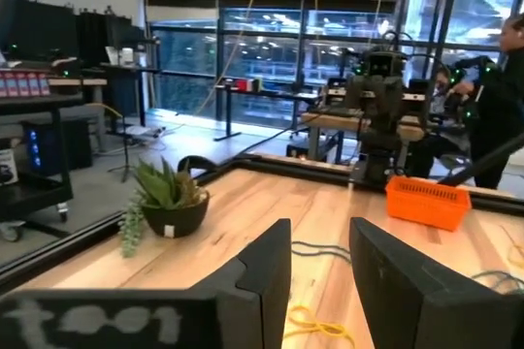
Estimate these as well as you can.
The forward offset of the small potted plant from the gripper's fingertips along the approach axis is 12.0 in.
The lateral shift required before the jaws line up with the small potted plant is 7.4 in to the left.
